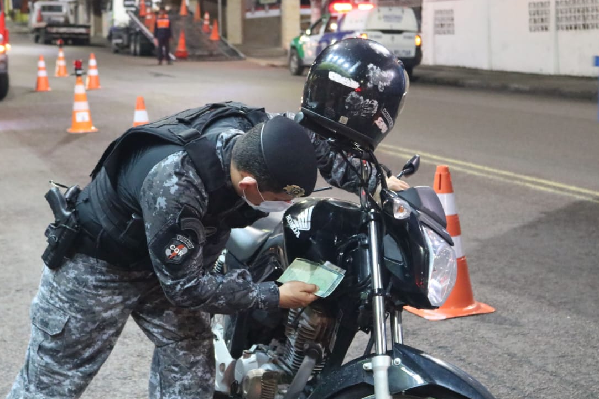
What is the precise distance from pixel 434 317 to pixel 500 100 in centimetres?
1207

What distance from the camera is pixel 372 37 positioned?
20920 mm

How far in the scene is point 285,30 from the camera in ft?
123

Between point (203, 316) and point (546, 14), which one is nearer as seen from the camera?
point (203, 316)

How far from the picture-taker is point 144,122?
1032 centimetres

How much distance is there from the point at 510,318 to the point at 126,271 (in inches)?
109

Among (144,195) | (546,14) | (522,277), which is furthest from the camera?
(546,14)

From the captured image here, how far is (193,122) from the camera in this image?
2.90 meters

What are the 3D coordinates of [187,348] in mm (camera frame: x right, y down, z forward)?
(-403, 539, 3192)

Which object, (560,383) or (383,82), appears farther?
(560,383)

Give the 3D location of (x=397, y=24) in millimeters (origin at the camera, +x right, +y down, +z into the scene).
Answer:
(2407, -4306, 21823)

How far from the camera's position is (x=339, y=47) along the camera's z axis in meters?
2.97

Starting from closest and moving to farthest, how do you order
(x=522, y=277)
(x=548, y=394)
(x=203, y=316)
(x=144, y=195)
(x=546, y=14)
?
(x=144, y=195) → (x=203, y=316) → (x=548, y=394) → (x=522, y=277) → (x=546, y=14)

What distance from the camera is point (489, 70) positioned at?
23755 mm

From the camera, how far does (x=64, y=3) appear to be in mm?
45537

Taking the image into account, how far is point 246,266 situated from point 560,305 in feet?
8.51

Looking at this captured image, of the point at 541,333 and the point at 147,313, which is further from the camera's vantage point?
the point at 541,333

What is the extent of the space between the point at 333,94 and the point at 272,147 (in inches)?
16.7

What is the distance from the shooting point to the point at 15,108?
15.6 meters

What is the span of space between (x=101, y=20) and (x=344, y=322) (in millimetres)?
64265

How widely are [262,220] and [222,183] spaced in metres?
0.88

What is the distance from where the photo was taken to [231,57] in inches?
1228

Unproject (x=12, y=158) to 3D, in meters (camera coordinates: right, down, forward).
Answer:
(-3.41, -0.49, 10.46)
